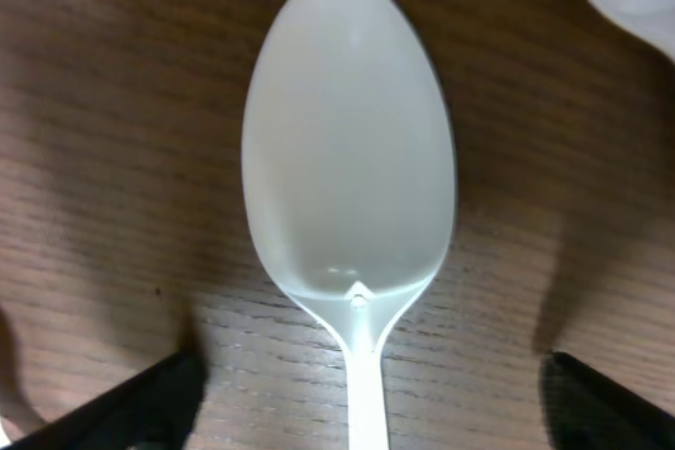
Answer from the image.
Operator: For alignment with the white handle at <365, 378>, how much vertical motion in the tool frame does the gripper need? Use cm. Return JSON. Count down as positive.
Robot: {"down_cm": 0.5}
